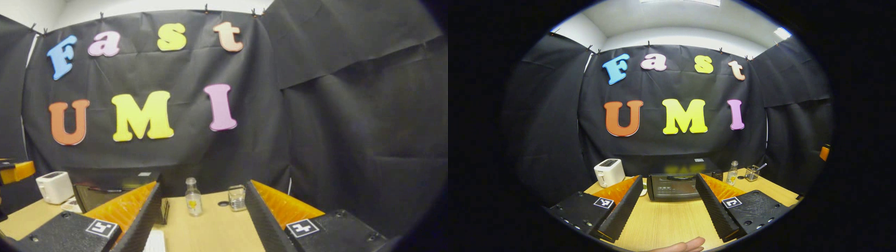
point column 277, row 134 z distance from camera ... 1.142 m
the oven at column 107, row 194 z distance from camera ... 0.481 m
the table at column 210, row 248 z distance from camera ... 0.411 m
